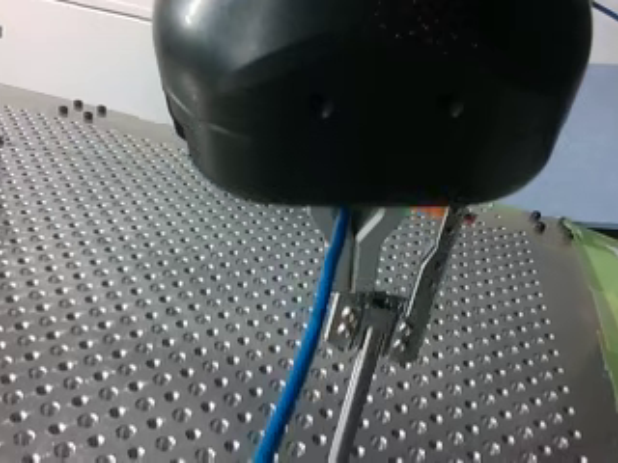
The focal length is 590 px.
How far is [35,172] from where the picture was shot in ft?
1.687

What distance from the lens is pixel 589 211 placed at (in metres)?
0.642

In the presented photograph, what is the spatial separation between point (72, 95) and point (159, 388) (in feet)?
3.233

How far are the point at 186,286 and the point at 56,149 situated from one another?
0.259 m

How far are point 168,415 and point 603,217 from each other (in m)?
0.527

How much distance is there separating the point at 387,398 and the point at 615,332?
21.8 centimetres

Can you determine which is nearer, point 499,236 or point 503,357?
point 503,357

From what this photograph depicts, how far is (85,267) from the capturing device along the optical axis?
0.399 m

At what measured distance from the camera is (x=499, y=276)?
0.492 meters

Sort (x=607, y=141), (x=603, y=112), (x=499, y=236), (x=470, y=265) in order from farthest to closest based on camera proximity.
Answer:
(x=603, y=112) → (x=607, y=141) → (x=499, y=236) → (x=470, y=265)

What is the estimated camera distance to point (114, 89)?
1136mm

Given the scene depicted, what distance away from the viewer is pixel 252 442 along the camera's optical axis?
0.943 ft

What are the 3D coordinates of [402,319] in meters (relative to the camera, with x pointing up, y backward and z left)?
(-0.029, -0.196, -0.031)

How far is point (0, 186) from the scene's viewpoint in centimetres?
48.1

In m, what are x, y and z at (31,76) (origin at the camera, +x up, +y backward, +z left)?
(0.298, -1.139, 0.532)

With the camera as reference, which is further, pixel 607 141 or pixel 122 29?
pixel 122 29

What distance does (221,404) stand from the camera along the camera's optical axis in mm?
307

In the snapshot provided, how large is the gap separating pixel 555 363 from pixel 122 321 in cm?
28.4

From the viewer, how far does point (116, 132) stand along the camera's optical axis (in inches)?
25.14

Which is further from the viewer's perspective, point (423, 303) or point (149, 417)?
point (149, 417)

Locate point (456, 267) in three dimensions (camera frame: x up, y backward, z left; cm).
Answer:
(-3.0, -49.5, -12.5)

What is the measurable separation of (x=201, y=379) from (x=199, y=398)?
0.049 ft

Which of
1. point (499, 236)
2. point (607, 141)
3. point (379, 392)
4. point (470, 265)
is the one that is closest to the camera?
point (379, 392)
